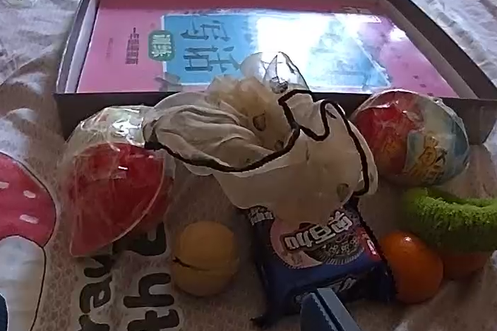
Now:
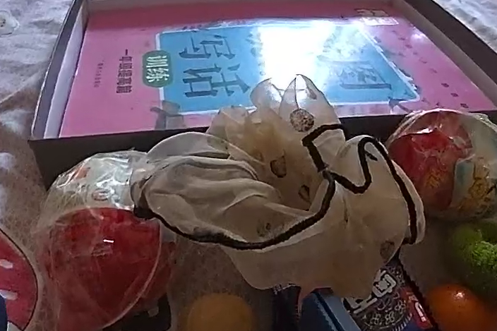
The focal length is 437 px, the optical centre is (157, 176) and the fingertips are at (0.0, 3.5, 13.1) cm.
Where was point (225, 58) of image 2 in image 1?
[221, 40]
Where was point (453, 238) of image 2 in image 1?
[405, 196]
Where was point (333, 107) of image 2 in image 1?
[309, 84]
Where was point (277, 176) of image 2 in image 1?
[257, 129]
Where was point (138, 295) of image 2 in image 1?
[143, 212]
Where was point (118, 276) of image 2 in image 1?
[129, 198]
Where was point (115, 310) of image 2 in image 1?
[124, 225]
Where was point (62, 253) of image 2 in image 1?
[85, 177]
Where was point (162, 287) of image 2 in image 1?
[161, 214]
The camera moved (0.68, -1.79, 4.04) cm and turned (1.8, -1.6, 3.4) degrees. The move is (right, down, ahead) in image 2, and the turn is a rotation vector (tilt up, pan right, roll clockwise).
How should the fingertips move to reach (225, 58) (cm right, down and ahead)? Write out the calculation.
Same point in image 1: (221, 40)
Lens distortion: small
Without the rotation = (221, 40) rotated by (-1.8, 1.6, -3.4) degrees = (225, 50)
Shift in y = 50 - 58 = -8 px, too small to triangulate
Estimated depth: about 29.4 cm
Right of the camera: about 4.7 cm
Down from the camera: about -8.2 cm
Offset = (right, down, depth) - fingertips = (4.7, -8.2, 29.4) - (0.0, 3.5, 13.1) = (4.7, -11.7, 16.3) cm
Between the fingers? no
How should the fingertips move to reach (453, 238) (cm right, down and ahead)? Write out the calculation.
Same point in image 1: (405, 196)
Lens distortion: too large to triangulate
Estimated depth: about 15.5 cm
Right of the camera: about 12.7 cm
Down from the camera: about 2.6 cm
Offset = (right, down, depth) - fingertips = (12.7, 2.6, 15.5) - (0.0, 3.5, 13.1) = (12.7, -0.9, 2.4) cm
Between the fingers? no
